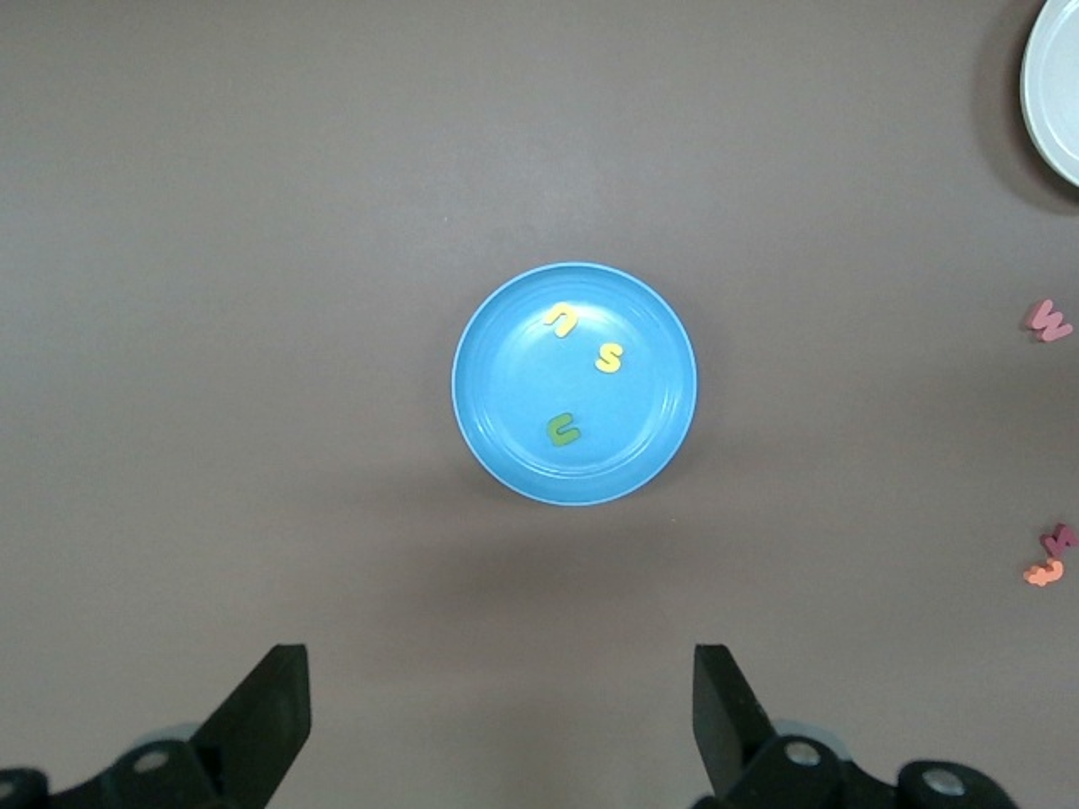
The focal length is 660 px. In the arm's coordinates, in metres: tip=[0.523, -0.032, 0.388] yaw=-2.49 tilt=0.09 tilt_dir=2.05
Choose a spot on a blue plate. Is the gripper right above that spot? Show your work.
Blue plate: pixel (575, 369)
Going straight down, the gripper lands at: (539, 405)
Gap right in the picture ≈ 0.031 m
Gap up in the picture ≈ 0.029 m
Picture right, in the arm's axes = (cos(yaw), sin(yaw)) = (cos(-2.49), sin(-2.49)) = (-0.795, -0.606)
Picture up, in the arm's axes = (-sin(yaw), cos(yaw)) = (0.606, -0.795)
Move = gap right × picture right + gap up × picture up = 0.031 × (-0.795, -0.606) + 0.029 × (0.606, -0.795) = (-0.007, -0.042) m
New position = tip + move = (0.523, -0.032) + (-0.007, -0.042) = (0.516, -0.074) m
Distance to move = √((-0.007)² + (-0.042)²) = 0.043 m
Lined up (within 0.02 m)? 0.043 ≥ 0.02, so no
